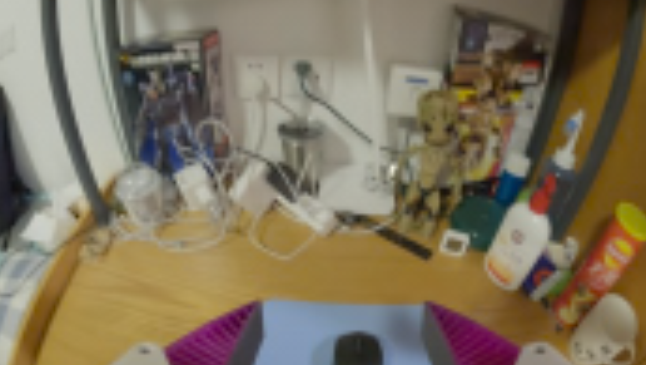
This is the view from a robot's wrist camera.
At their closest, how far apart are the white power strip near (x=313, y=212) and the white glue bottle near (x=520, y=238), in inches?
about 10 inches
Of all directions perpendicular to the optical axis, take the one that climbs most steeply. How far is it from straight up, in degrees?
about 37 deg
